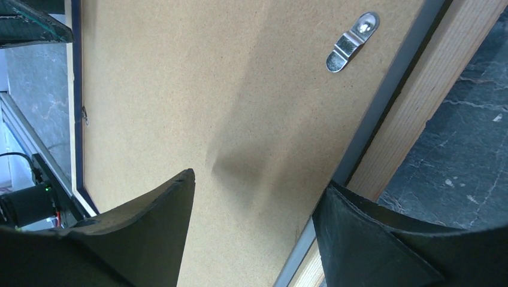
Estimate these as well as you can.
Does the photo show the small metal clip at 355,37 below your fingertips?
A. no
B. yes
A
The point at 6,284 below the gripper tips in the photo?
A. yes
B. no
A
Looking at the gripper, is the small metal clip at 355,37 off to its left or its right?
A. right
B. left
A
